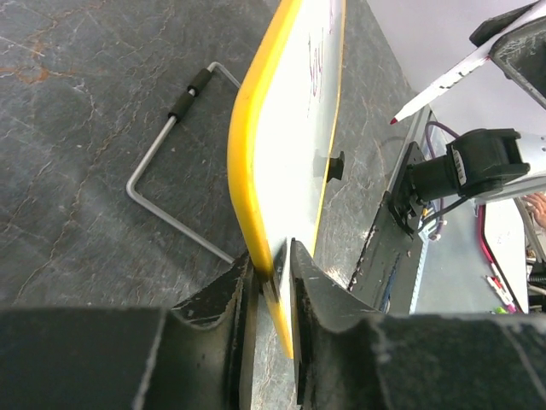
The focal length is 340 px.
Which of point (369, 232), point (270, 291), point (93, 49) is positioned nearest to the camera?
point (270, 291)

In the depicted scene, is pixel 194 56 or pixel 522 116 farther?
pixel 522 116

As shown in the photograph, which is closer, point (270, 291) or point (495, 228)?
point (270, 291)

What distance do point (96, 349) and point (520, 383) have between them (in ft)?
0.114

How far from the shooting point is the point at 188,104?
0.259 m

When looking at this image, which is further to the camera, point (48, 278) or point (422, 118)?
point (422, 118)

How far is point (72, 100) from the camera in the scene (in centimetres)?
20.2

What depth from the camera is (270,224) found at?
4.22 inches

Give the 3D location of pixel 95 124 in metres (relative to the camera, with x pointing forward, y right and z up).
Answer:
(0.208, -0.115, 0.051)

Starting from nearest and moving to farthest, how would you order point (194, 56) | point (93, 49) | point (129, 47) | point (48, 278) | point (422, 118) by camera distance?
point (48, 278) < point (93, 49) < point (129, 47) < point (194, 56) < point (422, 118)

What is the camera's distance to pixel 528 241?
123.0 cm

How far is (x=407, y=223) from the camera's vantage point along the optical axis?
0.481m

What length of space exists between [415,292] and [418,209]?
13.4 cm

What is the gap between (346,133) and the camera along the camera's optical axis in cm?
44.2

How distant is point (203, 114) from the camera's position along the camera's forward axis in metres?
0.273

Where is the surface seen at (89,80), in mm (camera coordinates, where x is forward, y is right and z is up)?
(212, -121, 80)

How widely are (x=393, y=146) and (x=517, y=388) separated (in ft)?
1.841

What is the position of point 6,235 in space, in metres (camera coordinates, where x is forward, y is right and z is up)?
(0.163, -0.134, -0.015)

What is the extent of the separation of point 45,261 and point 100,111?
98 millimetres

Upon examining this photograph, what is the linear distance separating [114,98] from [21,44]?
5.3 centimetres

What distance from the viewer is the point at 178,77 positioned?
0.265 meters

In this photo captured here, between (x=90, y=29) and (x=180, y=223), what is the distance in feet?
0.469

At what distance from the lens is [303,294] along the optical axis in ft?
0.291
